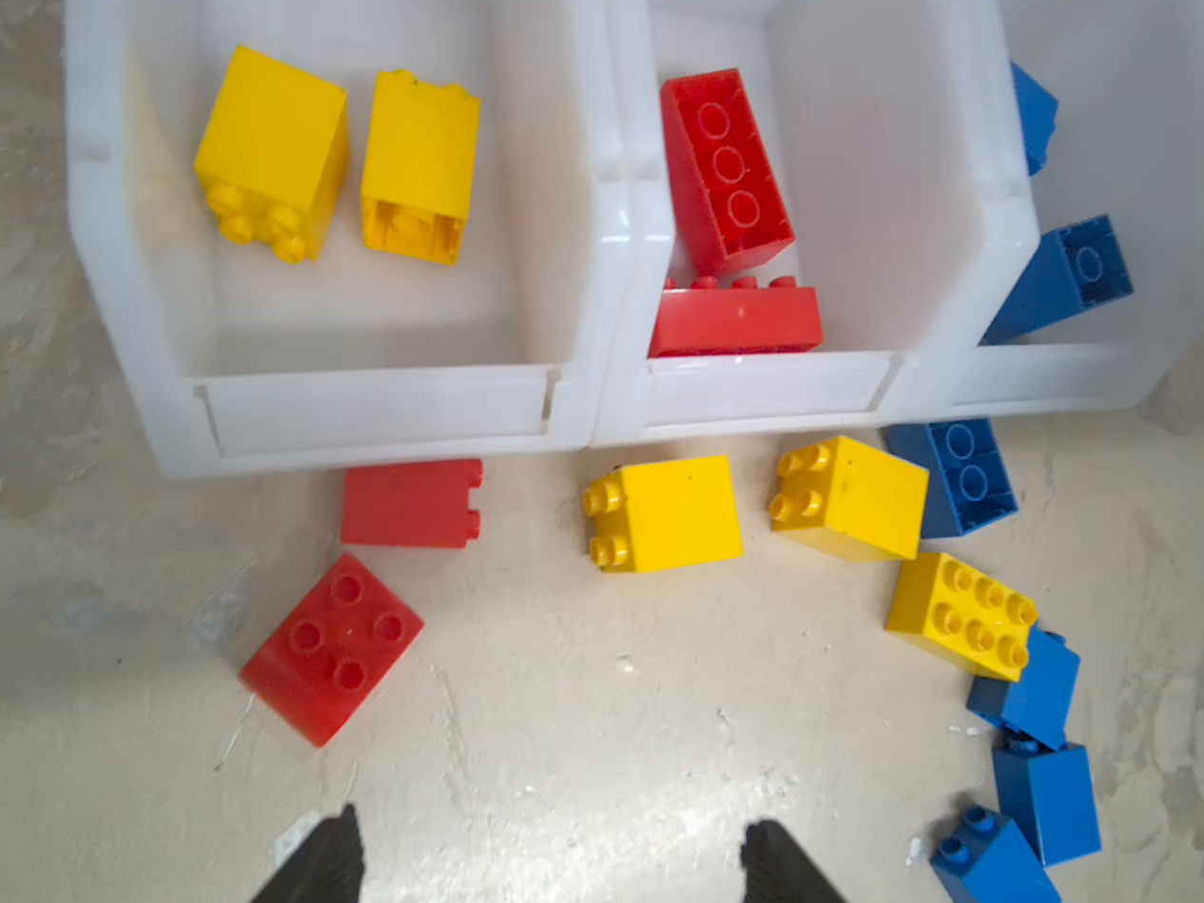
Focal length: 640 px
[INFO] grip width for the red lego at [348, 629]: 3.1 cm
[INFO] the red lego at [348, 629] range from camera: 18.4 cm
